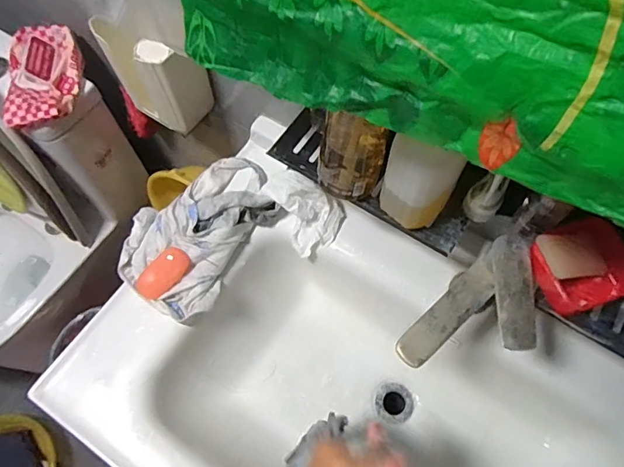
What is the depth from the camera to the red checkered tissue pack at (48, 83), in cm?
84.1
